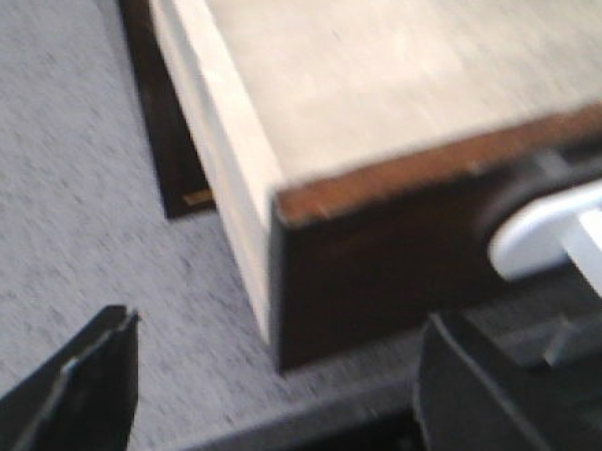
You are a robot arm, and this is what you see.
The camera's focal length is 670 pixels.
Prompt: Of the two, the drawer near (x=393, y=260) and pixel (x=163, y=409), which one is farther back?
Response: Pixel (x=163, y=409).

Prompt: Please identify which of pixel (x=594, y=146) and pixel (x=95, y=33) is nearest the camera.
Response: Pixel (x=594, y=146).

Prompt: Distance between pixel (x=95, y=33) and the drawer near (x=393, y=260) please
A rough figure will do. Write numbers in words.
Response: Thirty-six centimetres.

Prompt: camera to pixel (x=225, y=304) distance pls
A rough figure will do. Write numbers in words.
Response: Thirty-three centimetres.

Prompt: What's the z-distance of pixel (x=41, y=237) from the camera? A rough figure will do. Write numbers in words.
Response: Thirty-five centimetres.

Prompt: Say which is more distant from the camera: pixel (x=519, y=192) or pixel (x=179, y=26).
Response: Pixel (x=179, y=26).

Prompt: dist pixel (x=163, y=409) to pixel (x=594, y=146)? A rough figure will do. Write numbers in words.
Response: Twenty-two centimetres.

